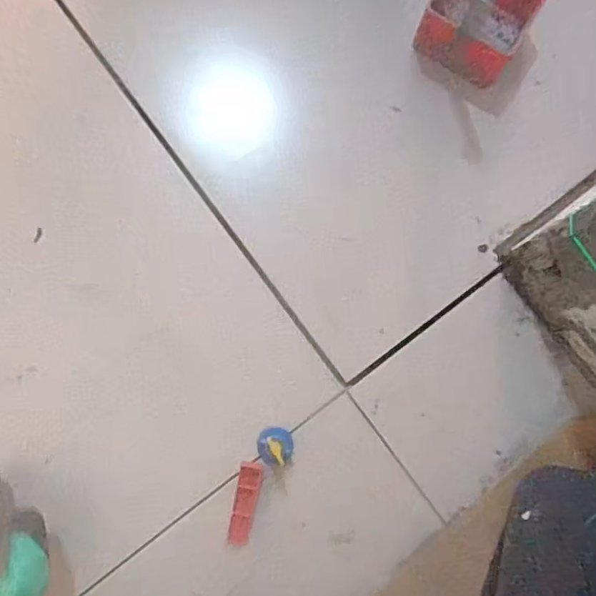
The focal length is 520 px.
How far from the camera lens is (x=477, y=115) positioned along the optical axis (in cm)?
55.0

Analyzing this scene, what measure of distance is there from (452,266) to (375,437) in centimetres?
18.7

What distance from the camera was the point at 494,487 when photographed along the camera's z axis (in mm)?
484

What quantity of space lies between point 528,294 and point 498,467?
16.8cm

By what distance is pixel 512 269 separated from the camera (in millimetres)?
518

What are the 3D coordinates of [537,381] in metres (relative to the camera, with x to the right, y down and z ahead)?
(0.234, 0.081, 0.509)

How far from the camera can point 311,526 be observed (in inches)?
19.03

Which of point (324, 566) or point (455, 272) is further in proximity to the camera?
point (455, 272)

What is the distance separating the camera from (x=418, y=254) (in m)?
0.528

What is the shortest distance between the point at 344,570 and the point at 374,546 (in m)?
0.034

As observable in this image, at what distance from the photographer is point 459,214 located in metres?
0.541

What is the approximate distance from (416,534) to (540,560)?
0.104 meters

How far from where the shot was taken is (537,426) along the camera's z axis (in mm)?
500

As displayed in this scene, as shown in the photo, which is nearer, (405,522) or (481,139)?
(405,522)

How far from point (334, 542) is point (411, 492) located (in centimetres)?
8.5

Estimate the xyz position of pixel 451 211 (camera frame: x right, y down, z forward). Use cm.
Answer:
(15.9, -9.0, 54.0)

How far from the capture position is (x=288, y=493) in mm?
486

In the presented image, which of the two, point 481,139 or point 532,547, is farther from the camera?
point 481,139

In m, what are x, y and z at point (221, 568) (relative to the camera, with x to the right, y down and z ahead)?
(-0.069, 0.244, 0.472)

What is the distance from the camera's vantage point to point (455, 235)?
0.535 meters

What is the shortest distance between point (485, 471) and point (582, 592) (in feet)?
0.377
